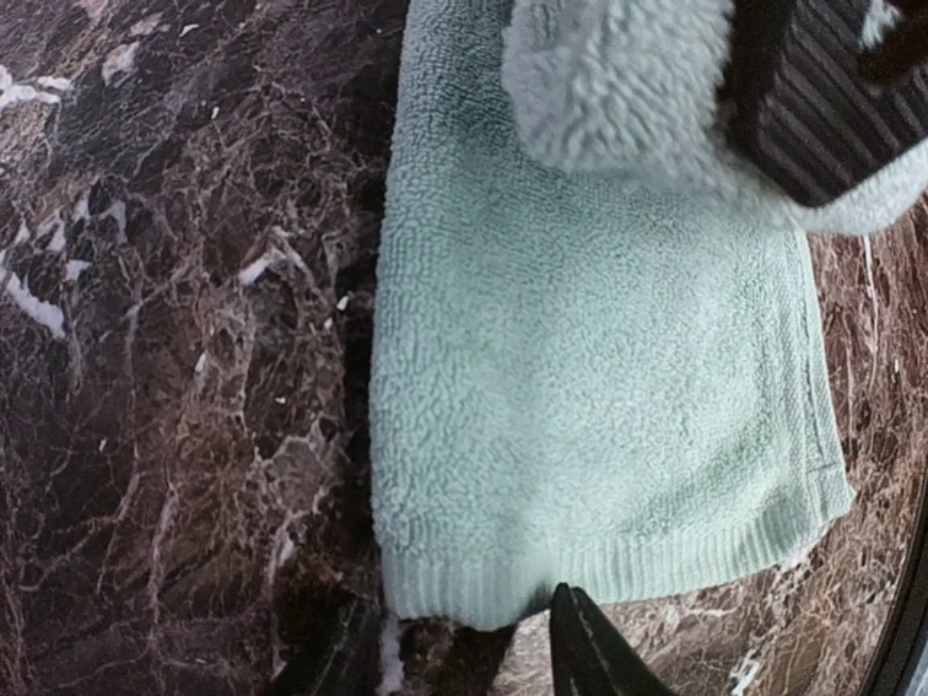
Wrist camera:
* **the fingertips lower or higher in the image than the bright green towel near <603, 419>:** lower
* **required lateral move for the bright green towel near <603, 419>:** right
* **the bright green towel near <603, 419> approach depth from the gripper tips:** 1 in
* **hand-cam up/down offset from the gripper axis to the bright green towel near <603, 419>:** up: 1 in
